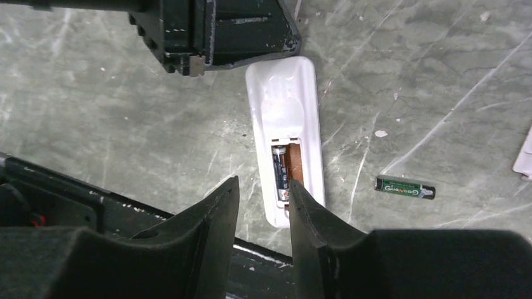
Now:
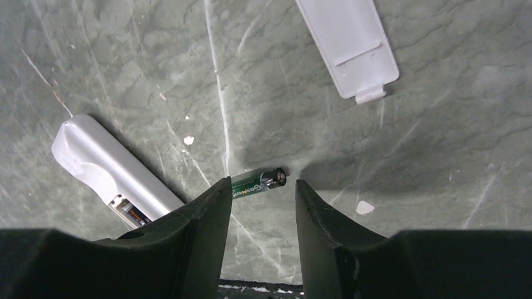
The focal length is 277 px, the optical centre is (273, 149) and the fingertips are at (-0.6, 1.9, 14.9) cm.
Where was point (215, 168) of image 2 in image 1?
[380, 162]
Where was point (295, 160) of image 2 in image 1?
[445, 187]
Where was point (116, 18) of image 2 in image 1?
[420, 34]
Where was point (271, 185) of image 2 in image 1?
[426, 196]
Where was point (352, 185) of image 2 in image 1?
[465, 219]
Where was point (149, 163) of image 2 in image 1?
[321, 127]
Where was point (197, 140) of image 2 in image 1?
[388, 137]
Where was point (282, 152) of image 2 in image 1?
[442, 178]
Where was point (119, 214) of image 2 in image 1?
[263, 152]
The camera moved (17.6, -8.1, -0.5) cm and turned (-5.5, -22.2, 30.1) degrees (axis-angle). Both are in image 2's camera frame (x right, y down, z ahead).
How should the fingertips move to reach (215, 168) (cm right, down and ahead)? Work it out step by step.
Same point in image 1: (380, 162)
Lens distortion: small
With the camera's turn undone = (380, 162) rotated by (5.5, 22.2, -30.1) degrees = (511, 32)
Parallax in x = 511 - 215 = 296 px
Pixels from centre = 511 - 273 = 238 px
Depth = (focal length × move right - pixels from centre × move ahead) / parallax = (277 × 17.6 - 238 × (-0.5)) / 296 = (4875.2 - (-119)) / 296 = 4994.2 / 296 = 16.9 cm
Right of the camera = (x - centre x) × depth / focal length = (215 - 273) × 16.9 / 277 = -3.5 cm
Down from the camera = (y - centre y) × depth / focal length = (168 - 149) × 16.9 / 277 = 1.2 cm
Offset = (right, down, depth) - fingertips = (-3.5, 1.2, 16.9) - (-0.6, 1.9, 14.9) = (-2.9, -0.7, 2.0) cm
Would the fingertips close on that exact spot? no
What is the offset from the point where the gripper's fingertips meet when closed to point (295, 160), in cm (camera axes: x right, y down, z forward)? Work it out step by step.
Same point in image 1: (445, 187)
Lens distortion: small
With the camera's turn undone = (445, 187) rotated by (5.5, 22.2, -30.1) degrees = (637, 3)
Parallax in x = 637 - 295 = 342 px
Pixels from centre = 637 - 273 = 364 px
Depth = (focal length × move right - pixels from centre × move ahead) / parallax = (277 × 17.6 - 364 × (-0.5)) / 342 = (4875.2 - (-182)) / 342 = 5057.2 / 342 = 14.8 cm
Right of the camera = (x - centre x) × depth / focal length = (295 - 273) × 14.8 / 277 = 1.2 cm
Down from the camera = (y - centre y) × depth / focal length = (160 - 149) × 14.8 / 277 = 0.6 cm
Offset = (right, down, depth) - fingertips = (1.2, 0.6, 14.8) - (-0.6, 1.9, 14.9) = (1.8, -1.3, -0.1) cm
Would the fingertips close on that exact spot? maybe
